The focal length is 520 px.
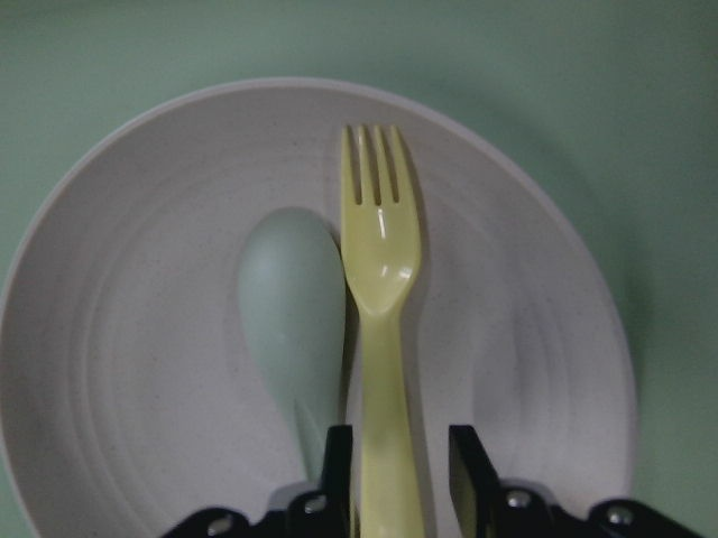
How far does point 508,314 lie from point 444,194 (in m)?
0.042

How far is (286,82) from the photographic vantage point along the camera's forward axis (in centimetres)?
14.6

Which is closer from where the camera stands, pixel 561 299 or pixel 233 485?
pixel 561 299

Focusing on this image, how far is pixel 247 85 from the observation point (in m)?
0.147

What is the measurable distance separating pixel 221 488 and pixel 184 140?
12.2 cm

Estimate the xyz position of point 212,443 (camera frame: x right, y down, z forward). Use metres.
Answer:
(-0.053, 0.062, 0.187)

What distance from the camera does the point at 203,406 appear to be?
0.611 ft

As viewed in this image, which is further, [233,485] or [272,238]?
[233,485]

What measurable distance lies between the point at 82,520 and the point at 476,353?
150mm

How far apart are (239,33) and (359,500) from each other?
0.526ft

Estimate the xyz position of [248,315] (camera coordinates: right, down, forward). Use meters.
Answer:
(-0.035, 0.014, 0.164)

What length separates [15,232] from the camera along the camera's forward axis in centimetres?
19.4

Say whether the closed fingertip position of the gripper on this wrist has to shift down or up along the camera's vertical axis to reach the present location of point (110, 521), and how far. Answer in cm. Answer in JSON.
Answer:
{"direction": "down", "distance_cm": 3.3}

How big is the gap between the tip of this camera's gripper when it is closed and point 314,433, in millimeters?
29

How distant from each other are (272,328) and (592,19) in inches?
5.31

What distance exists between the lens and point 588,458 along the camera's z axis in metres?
0.151

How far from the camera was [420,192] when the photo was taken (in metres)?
0.161

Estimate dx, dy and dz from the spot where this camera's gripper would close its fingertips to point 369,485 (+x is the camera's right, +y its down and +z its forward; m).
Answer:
(-0.009, 0.010, 0.004)

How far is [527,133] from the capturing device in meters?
0.162

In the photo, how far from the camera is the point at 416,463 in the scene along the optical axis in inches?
6.88

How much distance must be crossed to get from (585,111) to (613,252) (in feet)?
0.146

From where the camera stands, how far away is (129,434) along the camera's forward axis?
18.9 centimetres

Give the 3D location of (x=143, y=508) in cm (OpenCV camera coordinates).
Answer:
(-8.0, 8.7, 19.1)

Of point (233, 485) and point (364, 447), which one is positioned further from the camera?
point (233, 485)

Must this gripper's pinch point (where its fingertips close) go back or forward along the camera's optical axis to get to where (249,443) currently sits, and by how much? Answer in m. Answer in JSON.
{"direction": "forward", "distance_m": 0.025}
